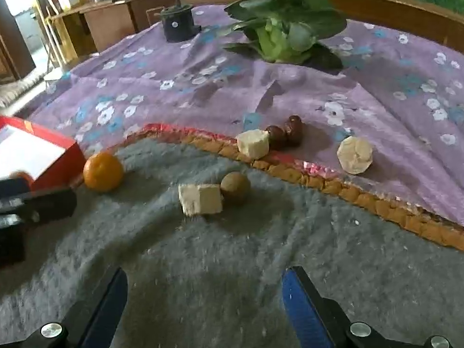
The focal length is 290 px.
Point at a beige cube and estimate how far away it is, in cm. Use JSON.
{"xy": [199, 199], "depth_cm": 18.7}
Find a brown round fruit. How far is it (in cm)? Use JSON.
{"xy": [236, 184], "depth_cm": 19.1}
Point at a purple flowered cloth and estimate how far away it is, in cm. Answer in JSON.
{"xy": [404, 92], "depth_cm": 27.3}
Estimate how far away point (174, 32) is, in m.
0.46
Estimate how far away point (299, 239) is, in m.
0.18
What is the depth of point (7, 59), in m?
2.77
